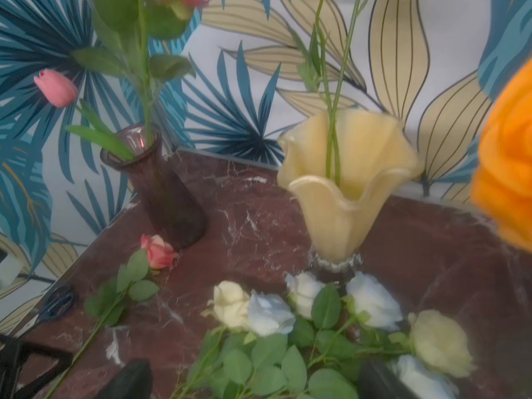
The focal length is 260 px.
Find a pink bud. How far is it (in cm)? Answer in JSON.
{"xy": [55, 85], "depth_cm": 34.0}
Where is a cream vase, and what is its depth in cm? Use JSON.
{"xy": [379, 156], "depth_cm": 31.0}
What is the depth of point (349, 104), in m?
0.47
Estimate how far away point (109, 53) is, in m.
0.26
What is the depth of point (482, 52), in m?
0.34
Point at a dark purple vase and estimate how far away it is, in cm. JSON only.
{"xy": [177, 215], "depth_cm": 48.9}
